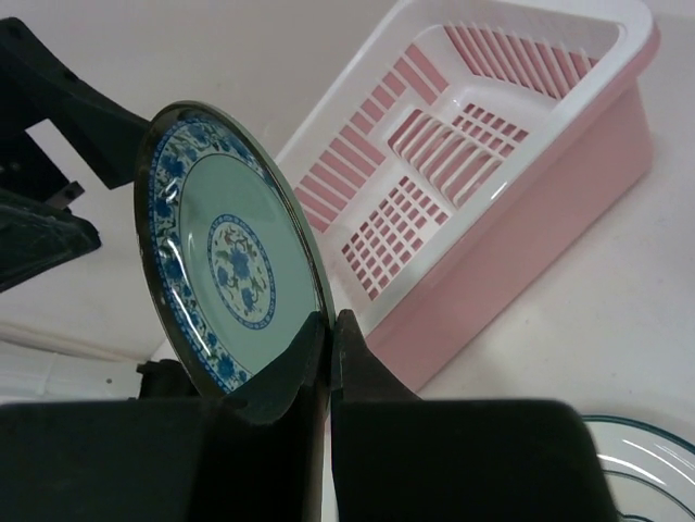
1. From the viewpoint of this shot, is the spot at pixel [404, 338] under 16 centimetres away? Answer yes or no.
No
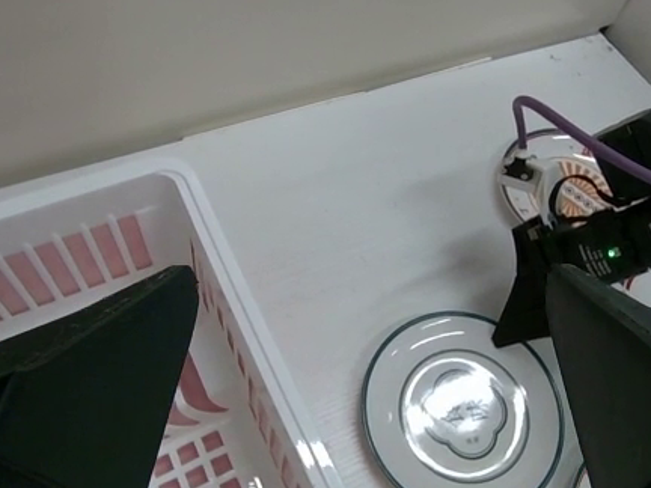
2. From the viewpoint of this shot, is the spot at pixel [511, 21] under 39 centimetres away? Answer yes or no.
No
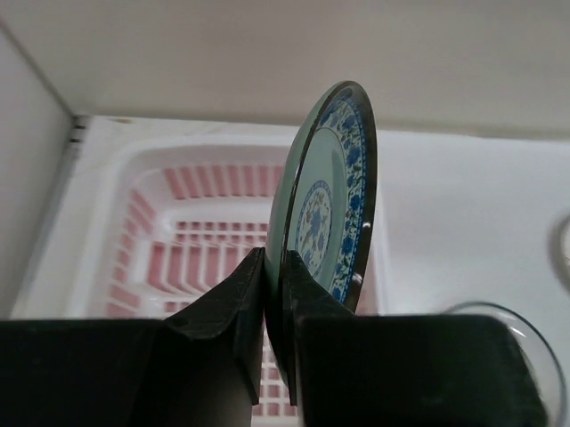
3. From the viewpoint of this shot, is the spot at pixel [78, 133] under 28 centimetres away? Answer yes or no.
No
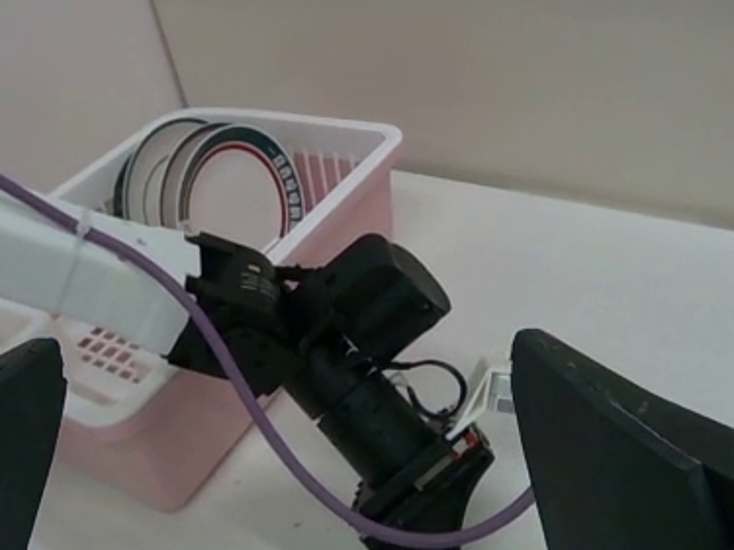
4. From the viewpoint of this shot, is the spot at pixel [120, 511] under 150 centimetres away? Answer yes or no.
Yes
